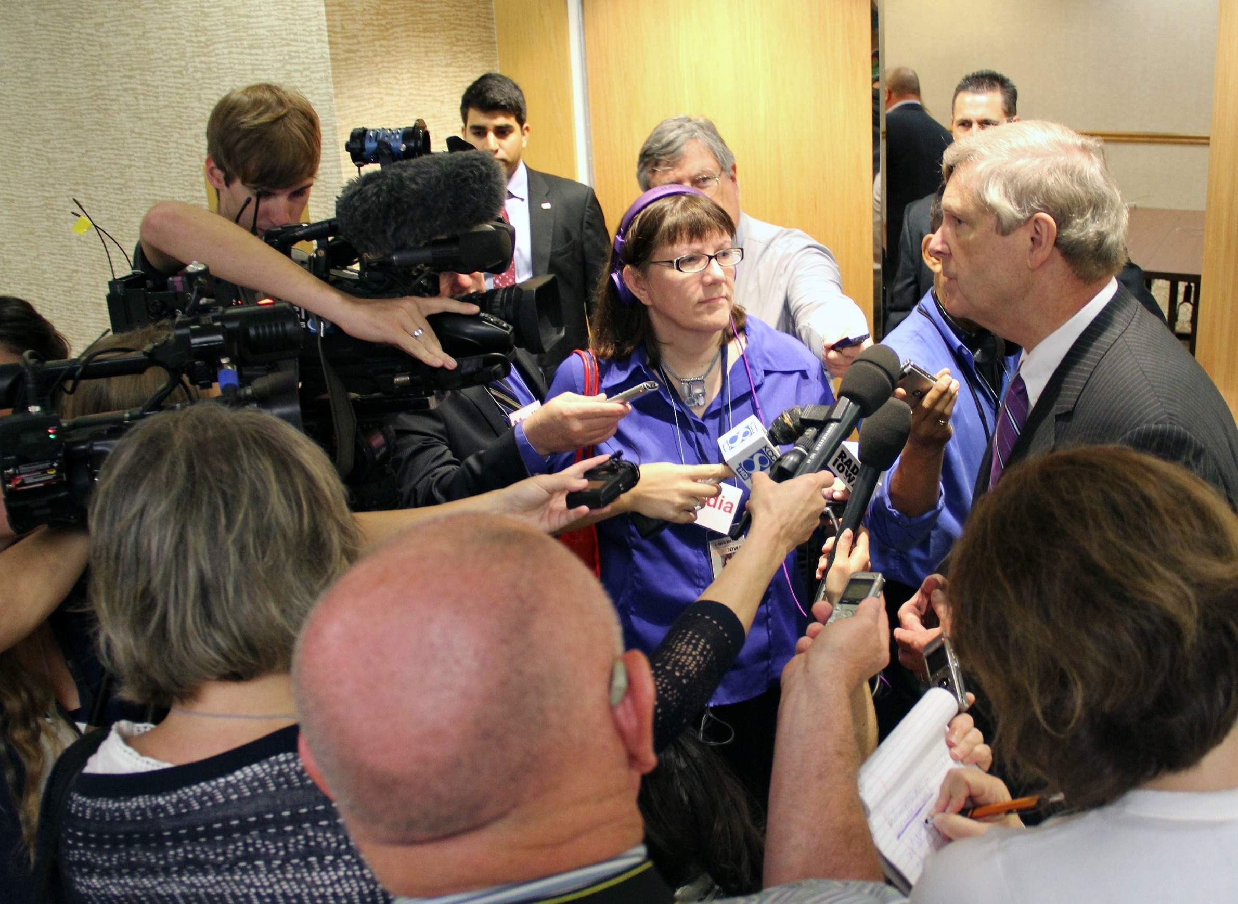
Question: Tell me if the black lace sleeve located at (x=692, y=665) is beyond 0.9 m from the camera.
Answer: yes

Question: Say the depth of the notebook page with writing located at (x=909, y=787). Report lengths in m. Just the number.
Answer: 1.39

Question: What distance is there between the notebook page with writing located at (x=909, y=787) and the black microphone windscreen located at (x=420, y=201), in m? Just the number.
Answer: 0.79

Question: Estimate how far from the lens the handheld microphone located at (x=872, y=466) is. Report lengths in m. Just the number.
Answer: 1.77

